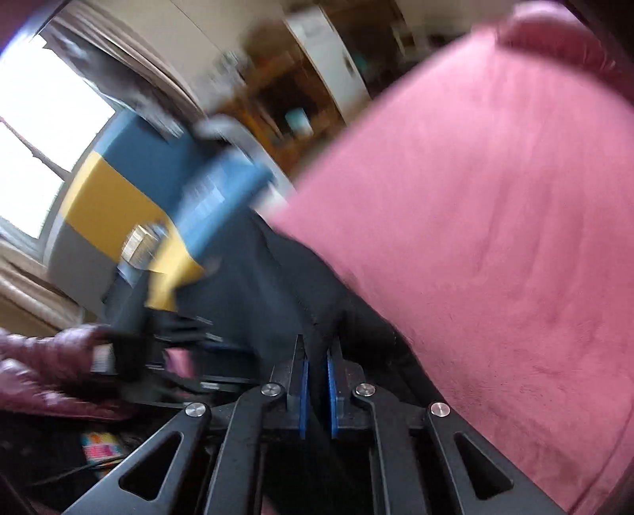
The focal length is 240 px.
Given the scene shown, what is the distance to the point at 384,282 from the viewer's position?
0.237m

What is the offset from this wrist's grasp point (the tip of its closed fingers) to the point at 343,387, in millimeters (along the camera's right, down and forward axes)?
(10, 6, -43)

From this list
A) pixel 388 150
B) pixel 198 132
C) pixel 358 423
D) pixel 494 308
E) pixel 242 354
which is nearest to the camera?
pixel 358 423

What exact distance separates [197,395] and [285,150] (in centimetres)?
118.8

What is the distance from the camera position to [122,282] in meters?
0.915

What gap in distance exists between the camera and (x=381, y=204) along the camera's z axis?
282 mm

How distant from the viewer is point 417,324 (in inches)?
8.02

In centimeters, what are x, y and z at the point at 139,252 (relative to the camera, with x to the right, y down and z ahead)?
(-75.9, -10.3, 86.6)

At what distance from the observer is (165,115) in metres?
0.808

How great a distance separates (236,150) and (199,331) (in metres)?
0.988

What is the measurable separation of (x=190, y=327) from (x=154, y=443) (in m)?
0.219

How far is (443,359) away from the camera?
179mm

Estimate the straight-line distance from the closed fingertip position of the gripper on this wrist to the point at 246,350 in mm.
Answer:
135

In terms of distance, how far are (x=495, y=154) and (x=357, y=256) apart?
0.236 meters

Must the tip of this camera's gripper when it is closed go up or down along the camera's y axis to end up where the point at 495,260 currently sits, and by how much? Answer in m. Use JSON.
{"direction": "up", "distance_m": 0.052}

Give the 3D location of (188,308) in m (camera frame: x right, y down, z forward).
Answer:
(-0.157, 0.039, 0.277)

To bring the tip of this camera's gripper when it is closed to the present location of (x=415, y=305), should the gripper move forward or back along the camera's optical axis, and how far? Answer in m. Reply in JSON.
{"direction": "forward", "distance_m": 0.082}

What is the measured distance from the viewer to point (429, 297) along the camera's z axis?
0.206 meters

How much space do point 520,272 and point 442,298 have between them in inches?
3.31

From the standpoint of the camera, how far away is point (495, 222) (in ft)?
0.643

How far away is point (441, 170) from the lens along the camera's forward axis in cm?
25.6

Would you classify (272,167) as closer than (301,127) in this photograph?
Yes

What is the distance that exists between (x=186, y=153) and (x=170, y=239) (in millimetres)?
471

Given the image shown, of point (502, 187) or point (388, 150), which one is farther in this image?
point (388, 150)

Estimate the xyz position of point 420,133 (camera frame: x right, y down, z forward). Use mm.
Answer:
(163, -219, 303)

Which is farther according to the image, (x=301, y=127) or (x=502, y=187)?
(x=301, y=127)

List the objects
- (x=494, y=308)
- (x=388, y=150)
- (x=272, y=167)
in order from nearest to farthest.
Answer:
(x=494, y=308) → (x=388, y=150) → (x=272, y=167)
